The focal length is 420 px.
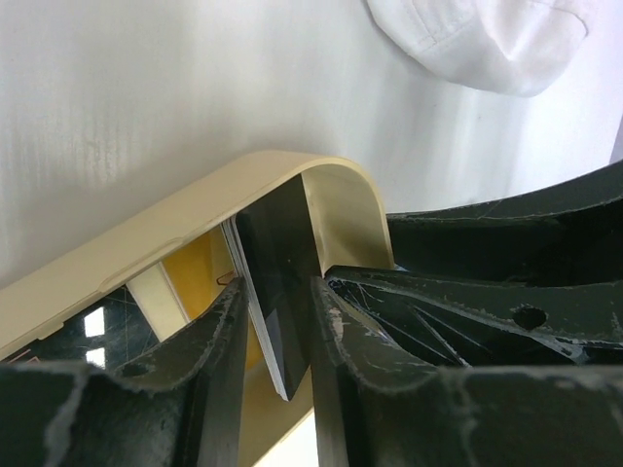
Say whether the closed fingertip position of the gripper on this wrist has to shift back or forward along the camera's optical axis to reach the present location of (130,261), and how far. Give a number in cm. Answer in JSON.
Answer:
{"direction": "back", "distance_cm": 3.6}

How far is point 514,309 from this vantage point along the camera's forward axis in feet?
0.461

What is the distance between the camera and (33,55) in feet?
0.384

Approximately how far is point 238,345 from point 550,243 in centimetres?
12.9

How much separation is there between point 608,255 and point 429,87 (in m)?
0.136

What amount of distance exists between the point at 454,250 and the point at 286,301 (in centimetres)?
7.8

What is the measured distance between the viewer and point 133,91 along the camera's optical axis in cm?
13.9

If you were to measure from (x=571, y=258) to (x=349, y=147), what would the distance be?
109mm

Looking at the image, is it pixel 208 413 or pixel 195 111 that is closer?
pixel 208 413

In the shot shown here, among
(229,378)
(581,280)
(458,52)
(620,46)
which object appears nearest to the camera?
(229,378)

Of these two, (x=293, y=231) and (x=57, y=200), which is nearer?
(x=57, y=200)

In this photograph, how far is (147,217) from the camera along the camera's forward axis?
0.461ft

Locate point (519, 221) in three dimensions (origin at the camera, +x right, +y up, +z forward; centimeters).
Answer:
(7.9, 0.5, 16.7)

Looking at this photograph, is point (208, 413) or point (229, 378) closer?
point (208, 413)

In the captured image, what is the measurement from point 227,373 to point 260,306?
2.54 inches

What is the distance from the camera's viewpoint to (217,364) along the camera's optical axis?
0.077 meters

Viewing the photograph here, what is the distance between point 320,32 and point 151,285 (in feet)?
0.424

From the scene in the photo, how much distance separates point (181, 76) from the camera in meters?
0.149

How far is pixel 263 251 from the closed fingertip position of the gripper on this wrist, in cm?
1.4

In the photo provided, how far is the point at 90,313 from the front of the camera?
13.5cm

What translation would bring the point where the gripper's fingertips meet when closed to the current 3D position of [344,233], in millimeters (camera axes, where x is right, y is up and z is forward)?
(26, 19, 42)

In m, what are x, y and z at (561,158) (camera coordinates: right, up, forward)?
(0.236, 0.072, 0.414)

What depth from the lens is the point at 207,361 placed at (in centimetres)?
7.8

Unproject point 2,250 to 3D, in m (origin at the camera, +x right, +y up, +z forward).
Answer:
(-0.096, -0.005, 0.124)

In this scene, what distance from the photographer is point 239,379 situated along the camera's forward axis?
0.371ft

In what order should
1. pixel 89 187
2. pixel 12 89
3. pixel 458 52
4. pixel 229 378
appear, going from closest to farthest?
pixel 229 378
pixel 12 89
pixel 89 187
pixel 458 52

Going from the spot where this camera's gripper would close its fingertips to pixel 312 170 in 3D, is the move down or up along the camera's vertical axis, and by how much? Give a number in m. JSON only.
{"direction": "up", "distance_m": 0.046}
